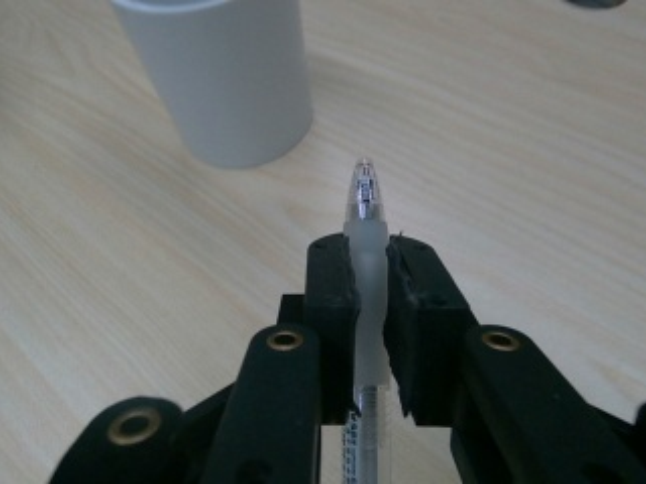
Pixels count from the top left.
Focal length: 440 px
Point <449, 370> further away than point <289, 220>? Write 1 for yes and 0 for no.
0

Find the cup and give the pixel.
<214, 81>

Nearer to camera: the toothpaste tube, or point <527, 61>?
No toothpaste tube in view.

If I'm looking through this camera, how far away is point <122, 222>? Report lengths in centimeters.
23.9

